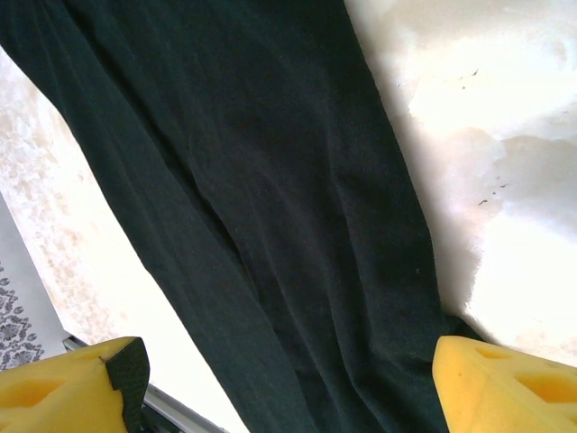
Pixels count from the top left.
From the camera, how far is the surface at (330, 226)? about 15.6 centimetres
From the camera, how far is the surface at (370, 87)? about 12.5 centimetres
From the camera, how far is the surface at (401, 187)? about 13.0 centimetres
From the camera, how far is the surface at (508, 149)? about 11.0 centimetres
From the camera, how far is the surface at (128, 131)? about 23.0 centimetres
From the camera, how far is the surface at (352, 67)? about 12.4 centimetres
